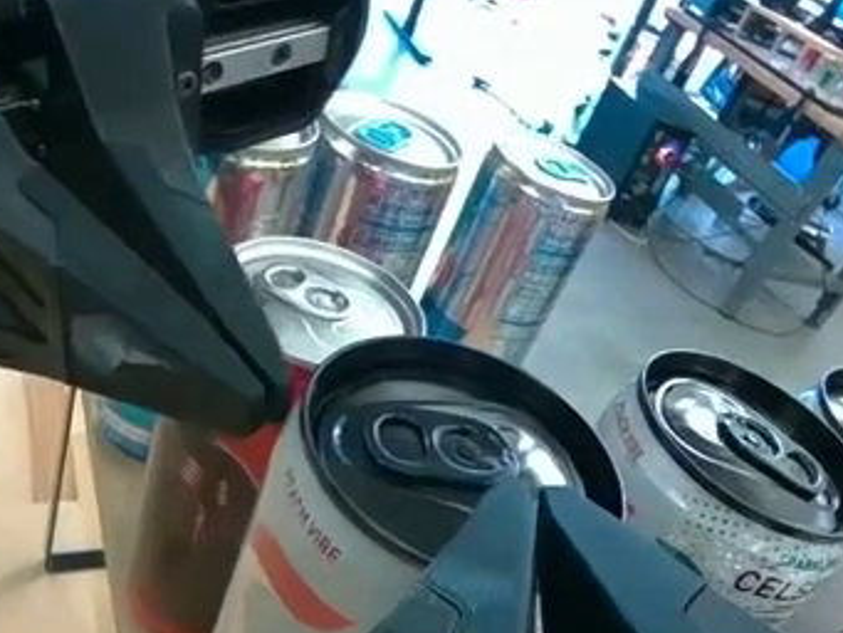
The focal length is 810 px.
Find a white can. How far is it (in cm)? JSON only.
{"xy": [750, 493], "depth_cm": 15.0}
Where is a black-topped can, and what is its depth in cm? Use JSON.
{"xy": [423, 421], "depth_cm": 13.2}
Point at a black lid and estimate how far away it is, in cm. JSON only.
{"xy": [742, 436], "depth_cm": 16.6}
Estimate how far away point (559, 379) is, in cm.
247.2
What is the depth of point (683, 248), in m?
3.77
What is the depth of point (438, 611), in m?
0.07
